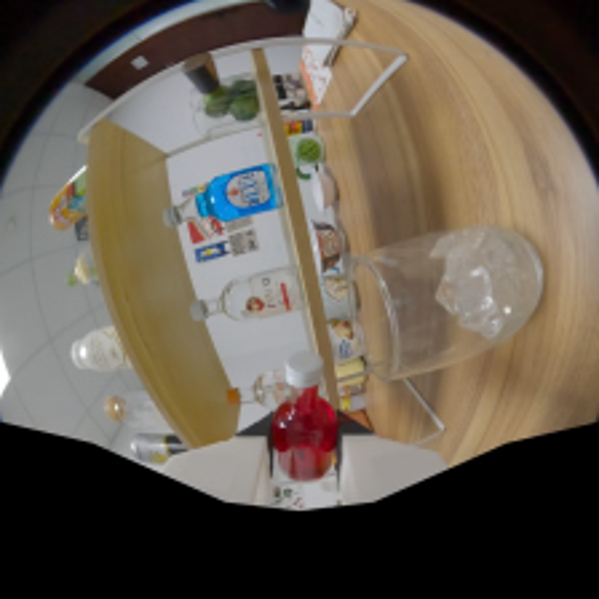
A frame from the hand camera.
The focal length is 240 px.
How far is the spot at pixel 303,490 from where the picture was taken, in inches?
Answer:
About 30.7 inches
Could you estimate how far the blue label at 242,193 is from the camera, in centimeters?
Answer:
About 15.1 centimeters
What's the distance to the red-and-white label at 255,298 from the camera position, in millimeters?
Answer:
About 177 millimeters
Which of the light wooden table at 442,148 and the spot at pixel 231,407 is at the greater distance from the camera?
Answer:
The spot at pixel 231,407
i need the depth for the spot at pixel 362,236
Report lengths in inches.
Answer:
About 17.9 inches
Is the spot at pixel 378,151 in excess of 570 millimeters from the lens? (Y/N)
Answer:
N
